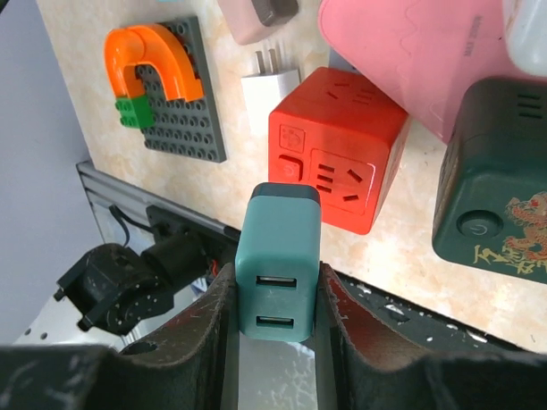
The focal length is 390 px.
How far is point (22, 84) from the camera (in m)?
0.541
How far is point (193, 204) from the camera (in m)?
0.456
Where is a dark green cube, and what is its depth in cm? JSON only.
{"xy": [545, 196], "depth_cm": 12.2}
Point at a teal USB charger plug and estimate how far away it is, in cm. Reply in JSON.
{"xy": [279, 241], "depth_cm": 11.9}
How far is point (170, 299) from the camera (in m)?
0.418
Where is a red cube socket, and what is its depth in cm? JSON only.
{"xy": [340, 125], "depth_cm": 17.0}
